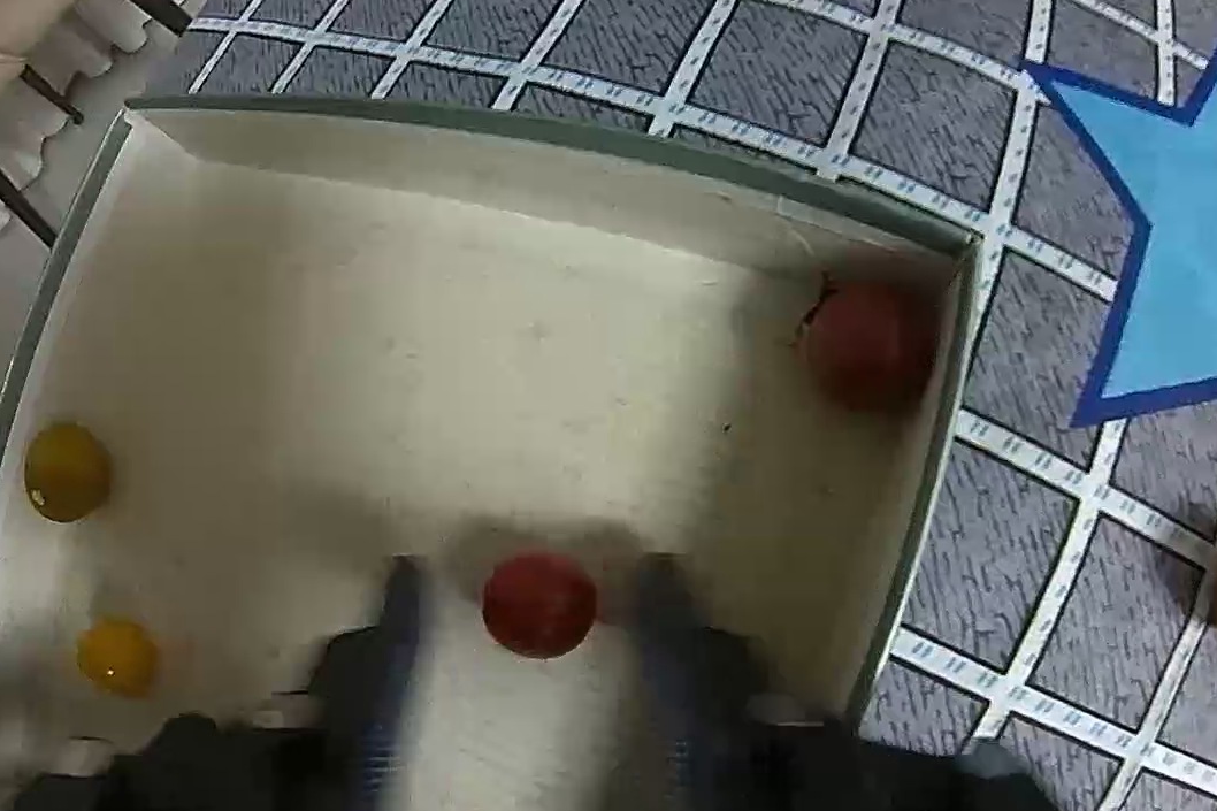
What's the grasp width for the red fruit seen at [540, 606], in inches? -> Roughly 0.8 inches.
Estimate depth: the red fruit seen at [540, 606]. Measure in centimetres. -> Maybe 11.8 centimetres.
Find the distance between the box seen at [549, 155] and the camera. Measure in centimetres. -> 12.8 centimetres or so.
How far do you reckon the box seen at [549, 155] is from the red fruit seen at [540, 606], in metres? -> Estimated: 0.082 metres.
